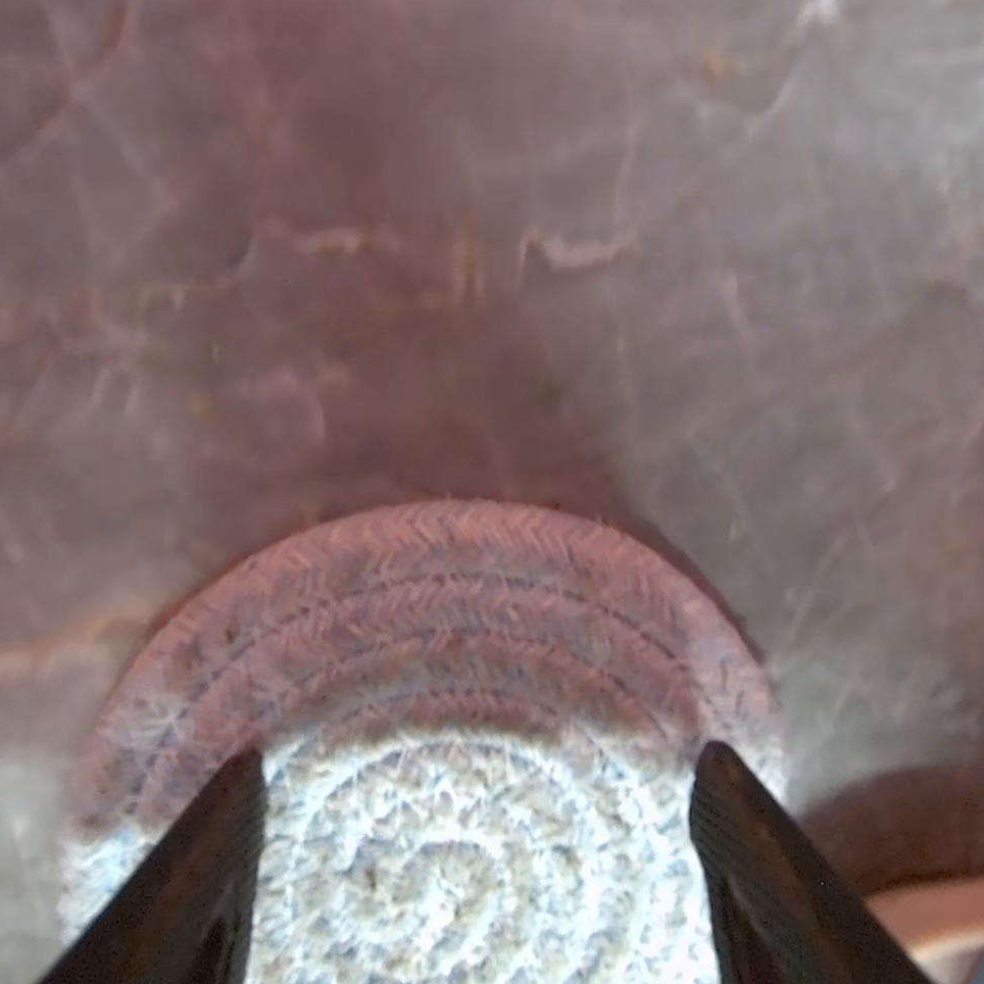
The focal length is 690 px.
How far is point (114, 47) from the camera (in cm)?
8.2
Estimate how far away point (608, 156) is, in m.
0.089
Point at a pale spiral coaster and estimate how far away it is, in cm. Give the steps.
Location: (463, 843)
Opposite edges: (85, 754), (784, 754)
Size in the image = 784 - 85 = 699 px
Actual size ≈ 10.4 cm
Depth = focal length · actual size / size in the image = 690 · 10.4 / 699 = 10.3 cm
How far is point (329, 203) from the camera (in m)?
0.088
